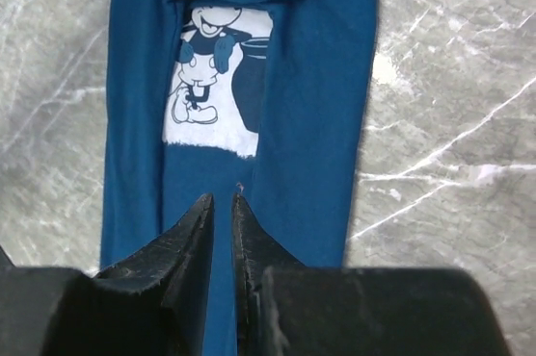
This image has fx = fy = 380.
Euclidean distance to the shirt at (314, 120) from fingertips: 153 millimeters
